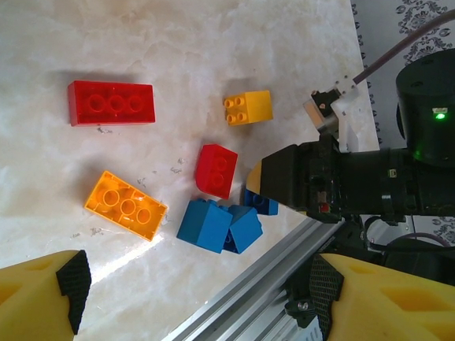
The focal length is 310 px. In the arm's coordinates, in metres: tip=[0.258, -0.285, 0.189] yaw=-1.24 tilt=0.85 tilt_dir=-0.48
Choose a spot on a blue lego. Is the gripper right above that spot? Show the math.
Blue lego: at (267, 206)
Spot straight below the gripper: (52, 216)
Error right in the picture ≈ 0.206 m
Error up in the picture ≈ 0.001 m
Picture right, in the arm's axes = (cos(yaw), sin(yaw)) = (cos(-1.24), sin(-1.24)) = (0.325, -0.946)
Picture up, in the arm's axes = (-sin(yaw), cos(yaw)) = (0.946, 0.325)
Move = error right × picture right + error up × picture up = 0.206 × (0.325, -0.946) + 0.001 × (0.946, 0.325) = (0.068, -0.195) m
New position = tip + move = (0.258, -0.285) + (0.068, -0.195) = (0.326, -0.480) m
Distance to move = √(0.068² + (-0.195)²) = 0.207 m
Lined up (within 0.02 m)? 0.207 ≥ 0.02, so no
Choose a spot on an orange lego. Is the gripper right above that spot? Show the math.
Orange lego: at (114, 199)
Spot straight below the gripper: (52, 216)
Error right in the picture ≈ 0.039 m
Error up in the picture ≈ 0.013 m
Picture right, in the arm's axes = (cos(yaw), sin(yaw)) = (cos(-1.24), sin(-1.24)) = (0.325, -0.946)
Picture up, in the arm's axes = (-sin(yaw), cos(yaw)) = (0.946, 0.325)
Move = error right × picture right + error up × picture up = 0.039 × (0.325, -0.946) + 0.013 × (0.946, 0.325) = (0.025, -0.033) m
New position = tip + move = (0.258, -0.285) + (0.025, -0.033) = (0.283, -0.318) m
Distance to move = √(0.025² + (-0.033)²) = 0.041 m
Lined up (within 0.02 m)? 0.041 ≥ 0.02, so no
